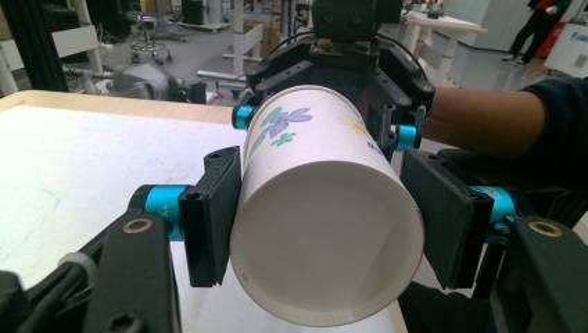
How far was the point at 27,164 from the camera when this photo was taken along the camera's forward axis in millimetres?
337

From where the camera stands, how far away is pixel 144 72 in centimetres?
178.1

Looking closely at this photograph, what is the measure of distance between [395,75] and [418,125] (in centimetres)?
5.3

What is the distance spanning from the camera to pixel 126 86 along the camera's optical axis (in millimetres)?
1757

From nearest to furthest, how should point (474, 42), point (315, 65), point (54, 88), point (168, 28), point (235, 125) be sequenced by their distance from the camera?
point (235, 125)
point (315, 65)
point (54, 88)
point (168, 28)
point (474, 42)

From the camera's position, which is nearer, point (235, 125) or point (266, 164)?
point (266, 164)

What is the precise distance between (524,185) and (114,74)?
82.35 inches

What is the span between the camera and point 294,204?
76 millimetres

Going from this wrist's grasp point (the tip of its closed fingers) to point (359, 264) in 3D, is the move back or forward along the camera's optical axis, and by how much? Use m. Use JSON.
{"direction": "back", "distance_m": 0.030}

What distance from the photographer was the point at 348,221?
3.09 inches

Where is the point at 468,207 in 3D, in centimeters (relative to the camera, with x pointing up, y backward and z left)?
(-0.9, -6.6, -3.8)

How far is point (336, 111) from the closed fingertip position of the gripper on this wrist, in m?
0.028

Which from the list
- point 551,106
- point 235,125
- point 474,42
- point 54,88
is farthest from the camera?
point 474,42

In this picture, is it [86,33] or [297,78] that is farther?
[86,33]

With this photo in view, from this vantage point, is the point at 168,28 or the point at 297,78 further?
the point at 168,28

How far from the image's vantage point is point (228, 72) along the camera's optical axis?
9.123ft

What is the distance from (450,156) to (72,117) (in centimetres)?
52.7

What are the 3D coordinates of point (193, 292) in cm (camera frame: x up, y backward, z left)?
(-9.5, -22.7, 7.6)

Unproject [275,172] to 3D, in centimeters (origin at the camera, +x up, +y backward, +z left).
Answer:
(-0.2, -7.4, 0.5)

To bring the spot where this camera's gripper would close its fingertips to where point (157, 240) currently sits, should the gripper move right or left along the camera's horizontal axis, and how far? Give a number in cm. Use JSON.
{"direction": "left", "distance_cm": 3.8}

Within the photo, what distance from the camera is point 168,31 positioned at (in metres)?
3.820

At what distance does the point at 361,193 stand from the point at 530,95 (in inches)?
13.79

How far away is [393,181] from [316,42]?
0.559 ft

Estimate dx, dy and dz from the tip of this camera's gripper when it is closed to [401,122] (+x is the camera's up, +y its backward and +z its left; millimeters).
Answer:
(34, -69, -56)

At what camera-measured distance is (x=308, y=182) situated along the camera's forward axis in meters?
0.074

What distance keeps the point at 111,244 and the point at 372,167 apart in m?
0.060

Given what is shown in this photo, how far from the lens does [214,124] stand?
1.550ft
